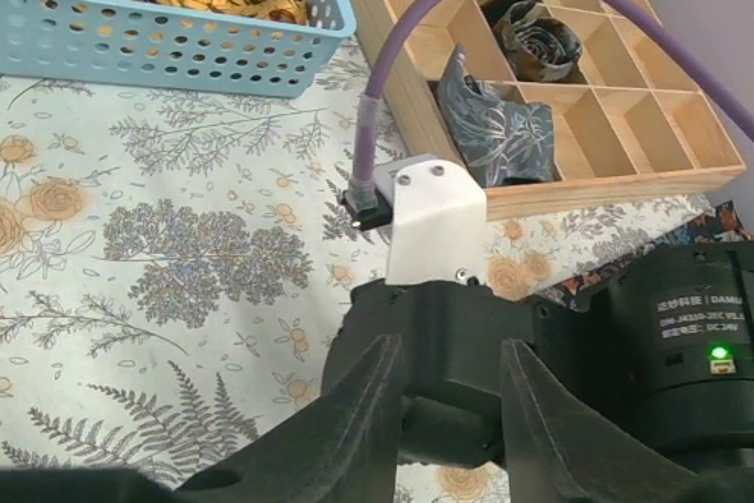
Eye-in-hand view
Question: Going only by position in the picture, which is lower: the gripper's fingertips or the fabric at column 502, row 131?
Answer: The gripper's fingertips.

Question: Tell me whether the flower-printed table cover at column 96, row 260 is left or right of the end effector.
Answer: Left.

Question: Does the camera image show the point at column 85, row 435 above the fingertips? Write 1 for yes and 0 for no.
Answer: 0.

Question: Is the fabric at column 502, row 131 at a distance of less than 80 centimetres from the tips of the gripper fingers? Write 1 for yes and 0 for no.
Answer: 1

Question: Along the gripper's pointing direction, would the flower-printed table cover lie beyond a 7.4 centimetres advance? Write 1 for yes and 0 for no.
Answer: 1

